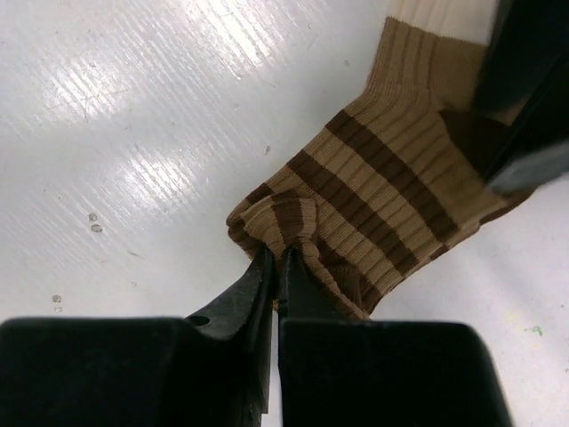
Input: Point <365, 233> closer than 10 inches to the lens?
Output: Yep.
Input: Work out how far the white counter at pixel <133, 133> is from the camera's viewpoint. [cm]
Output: 15.0
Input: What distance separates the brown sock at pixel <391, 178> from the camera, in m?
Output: 0.159
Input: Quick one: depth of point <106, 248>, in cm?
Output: 15.7
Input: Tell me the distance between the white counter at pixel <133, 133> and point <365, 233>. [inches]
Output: 4.4
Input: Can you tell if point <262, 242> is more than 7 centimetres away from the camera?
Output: Yep.
